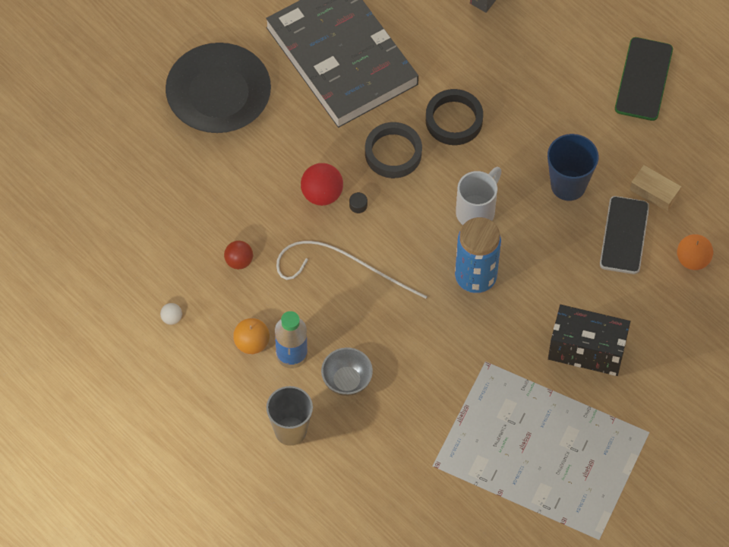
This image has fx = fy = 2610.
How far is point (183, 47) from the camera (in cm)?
464.2
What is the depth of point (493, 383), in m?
4.347
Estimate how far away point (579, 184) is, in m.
4.438
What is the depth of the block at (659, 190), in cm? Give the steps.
Physical size: about 8.0 cm
Edges: (635, 176), (675, 199)
Apparent size = sqrt((675 - 635)^2 + (199 - 176)^2) = 46 px
Depth = focal length * physical size / apparent size = 2610 * 8.0 / 46 = 453.9 cm
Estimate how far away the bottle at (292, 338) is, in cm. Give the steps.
Physical size: about 5.0 cm
Edges: (276, 340), (306, 338)
Apparent size = sqrt((306 - 276)^2 + (340 - 338)^2) = 30 px
Depth = focal length * physical size / apparent size = 2610 * 5.0 / 30 = 435.0 cm
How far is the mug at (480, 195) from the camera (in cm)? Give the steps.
Physical size: about 6.8 cm
Edges: (457, 194), (496, 197)
Apparent size = sqrt((496 - 457)^2 + (197 - 194)^2) = 39 px
Depth = focal length * physical size / apparent size = 2610 * 6.8 / 39 = 455.1 cm
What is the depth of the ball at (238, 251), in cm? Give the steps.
Physical size: about 4.9 cm
Edges: (238, 240), (238, 269)
Apparent size = 269 - 240 = 29 px
Depth = focal length * physical size / apparent size = 2610 * 4.9 / 29 = 441.0 cm
